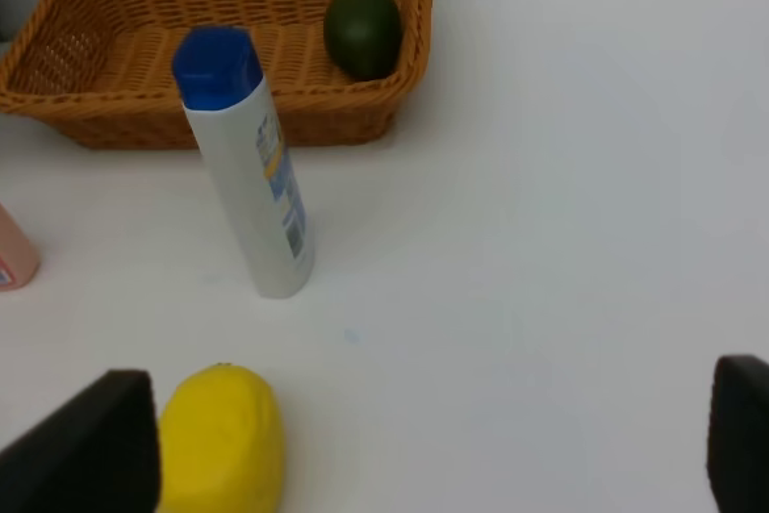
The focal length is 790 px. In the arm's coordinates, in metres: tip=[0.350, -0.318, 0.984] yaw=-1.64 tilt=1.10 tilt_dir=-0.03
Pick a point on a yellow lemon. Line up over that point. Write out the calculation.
Yellow lemon: pixel (221, 441)
Going straight down, the gripper lands: below the image
Offset right in the image ≈ -0.105 m
Offset up in the image ≈ 0.097 m
Image right, in the arm's axes = (cos(yaw), sin(yaw)) = (cos(-1.64), sin(-1.64)) = (-0.069, -0.998)
Image up, in the arm's axes = (-sin(yaw), cos(yaw)) = (0.998, -0.069)
Move = offset right · image right + offset up · image up = -0.105 · (-0.069, -0.998) + 0.097 · (0.998, -0.069) = (0.104, 0.098) m
New position = tip + move = (0.350, -0.318) + (0.104, 0.098) = (0.454, -0.220) m
Length of the move = √(0.104² + 0.098²) = 0.143 m
Lined up before the move (within 0.02 m)? 0.143 ≥ 0.02, so no
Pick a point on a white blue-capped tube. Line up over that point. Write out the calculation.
White blue-capped tube: pixel (256, 178)
Going straight down, the gripper lands: below the image
Offset right in the image ≈ -0.093 m
Offset up in the image ≈ 0.215 m
Image right, in the arm's axes = (cos(yaw), sin(yaw)) = (cos(-1.64), sin(-1.64)) = (-0.069, -0.998)
Image up, in the arm's axes = (-sin(yaw), cos(yaw)) = (0.998, -0.069)
Move = offset right · image right + offset up · image up = -0.093 · (-0.069, -0.998) + 0.215 · (0.998, -0.069) = (0.221, 0.078) m
New position = tip + move = (0.350, -0.318) + (0.221, 0.078) = (0.571, -0.240) m
Length of the move = √(0.221² + 0.078²) = 0.234 m
Lined up before the move (within 0.02 m)? 0.234 ≥ 0.02, so no
